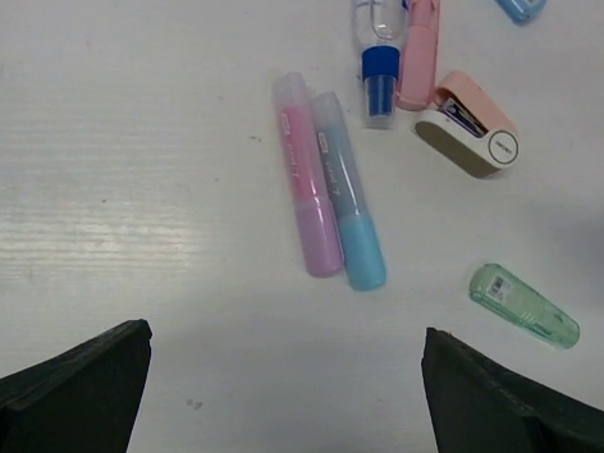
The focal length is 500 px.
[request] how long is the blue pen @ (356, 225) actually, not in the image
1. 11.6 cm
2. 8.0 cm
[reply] 1.
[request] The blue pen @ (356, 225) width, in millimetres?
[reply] 19 mm
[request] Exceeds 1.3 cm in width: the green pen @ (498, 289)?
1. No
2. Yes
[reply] 2.
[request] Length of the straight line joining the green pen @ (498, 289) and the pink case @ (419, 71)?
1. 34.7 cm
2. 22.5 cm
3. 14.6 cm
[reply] 3.
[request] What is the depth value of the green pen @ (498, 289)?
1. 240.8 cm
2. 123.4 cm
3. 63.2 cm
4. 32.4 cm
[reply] 4.
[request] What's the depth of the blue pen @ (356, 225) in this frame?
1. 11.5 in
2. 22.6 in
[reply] 1.
